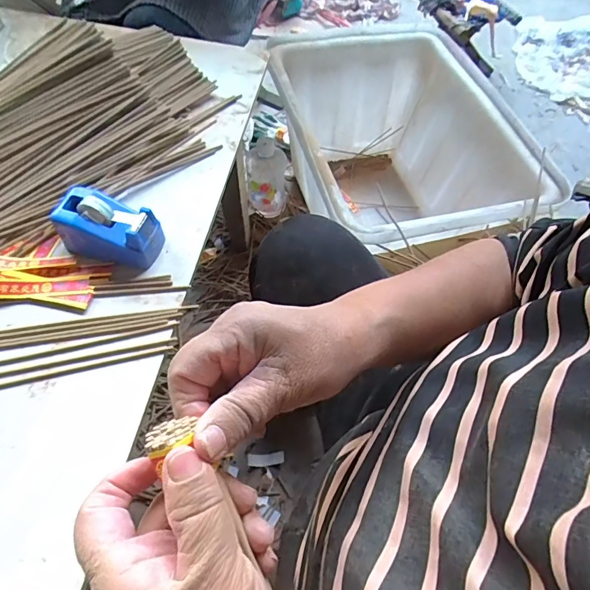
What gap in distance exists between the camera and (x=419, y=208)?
1.083 metres

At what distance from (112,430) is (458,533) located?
0.306 meters

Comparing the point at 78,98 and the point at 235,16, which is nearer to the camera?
the point at 78,98

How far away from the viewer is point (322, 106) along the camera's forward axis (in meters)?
1.068

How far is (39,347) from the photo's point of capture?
0.406 m

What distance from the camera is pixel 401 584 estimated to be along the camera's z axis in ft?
0.576

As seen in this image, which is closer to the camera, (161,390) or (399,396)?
(399,396)

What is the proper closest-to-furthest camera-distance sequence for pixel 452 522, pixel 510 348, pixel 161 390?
pixel 452 522 → pixel 510 348 → pixel 161 390

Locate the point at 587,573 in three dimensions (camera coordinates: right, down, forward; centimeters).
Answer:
(8.5, 8.1, 12.4)

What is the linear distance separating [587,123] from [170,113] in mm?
1360

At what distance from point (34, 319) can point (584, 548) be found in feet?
1.484

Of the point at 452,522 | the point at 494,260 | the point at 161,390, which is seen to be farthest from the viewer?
the point at 161,390

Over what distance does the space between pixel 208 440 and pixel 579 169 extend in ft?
4.694

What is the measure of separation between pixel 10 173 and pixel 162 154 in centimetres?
17.2

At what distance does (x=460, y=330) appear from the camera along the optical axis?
293 mm

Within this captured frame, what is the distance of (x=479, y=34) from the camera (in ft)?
4.321

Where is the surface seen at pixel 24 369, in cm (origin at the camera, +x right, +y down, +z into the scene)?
(-25.0, 6.9, 39.5)

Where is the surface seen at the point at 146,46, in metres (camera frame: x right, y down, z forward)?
(-0.224, -0.374, 0.643)

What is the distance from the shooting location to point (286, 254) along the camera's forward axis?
0.473 meters

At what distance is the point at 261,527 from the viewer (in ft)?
0.657

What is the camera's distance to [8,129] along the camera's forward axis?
0.488m

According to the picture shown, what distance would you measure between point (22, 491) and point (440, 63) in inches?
42.28

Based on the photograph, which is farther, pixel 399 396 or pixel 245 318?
pixel 399 396
